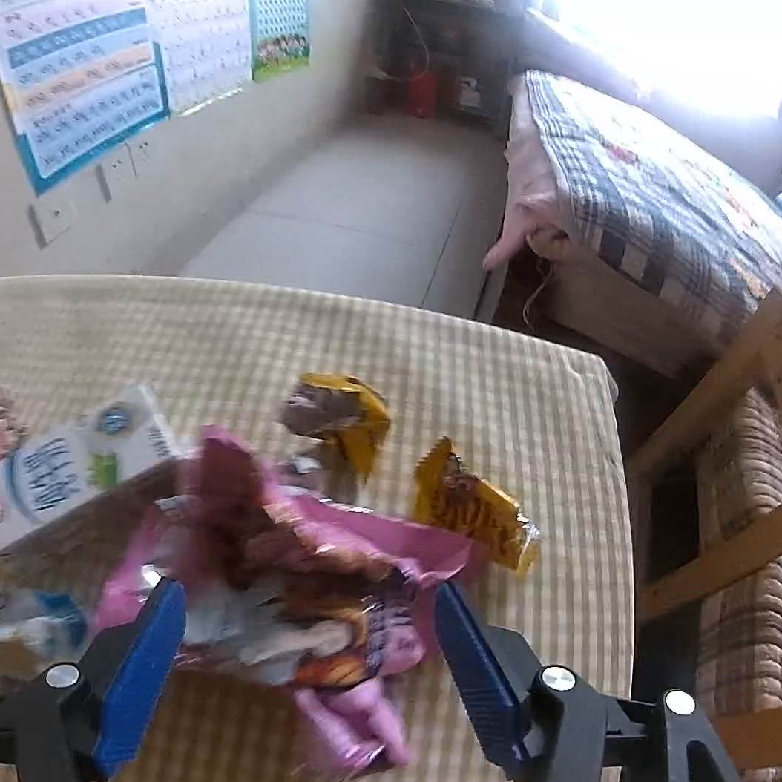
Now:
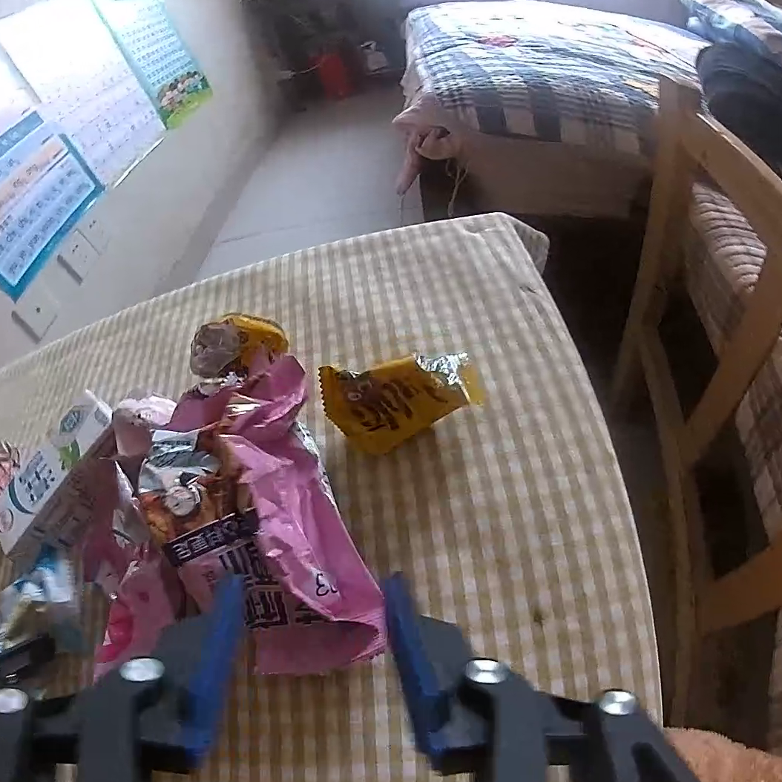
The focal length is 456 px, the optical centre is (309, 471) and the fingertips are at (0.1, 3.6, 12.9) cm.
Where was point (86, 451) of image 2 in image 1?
[129, 477]
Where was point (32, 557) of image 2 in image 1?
[16, 563]
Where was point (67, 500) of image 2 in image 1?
[81, 520]
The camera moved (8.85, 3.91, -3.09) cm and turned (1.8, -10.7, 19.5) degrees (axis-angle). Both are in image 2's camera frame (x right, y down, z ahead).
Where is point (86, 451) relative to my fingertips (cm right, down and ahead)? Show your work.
Same point in image 1: (129, 477)
Lens distortion: too large to triangulate
Depth by eye ≈ 24.0 cm
Right of the camera ≈ -12.8 cm
Down from the camera ≈ -1.1 cm
Offset = (right, down, depth) − fingertips = (-12.8, -1.1, 24.0) − (0.1, 3.6, 12.9) = (-12.9, -4.7, 11.1) cm
Between the fingers? no
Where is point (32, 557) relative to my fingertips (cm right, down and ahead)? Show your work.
Same point in image 1: (16, 563)
Lens distortion: too large to triangulate
Depth by eye ≈ 24.1 cm
Right of the camera ≈ -17.2 cm
Down from the camera ≈ 5.3 cm
Offset = (right, down, depth) − fingertips = (-17.2, 5.3, 24.1) − (0.1, 3.6, 12.9) = (-17.3, 1.7, 11.2) cm
Between the fingers? no
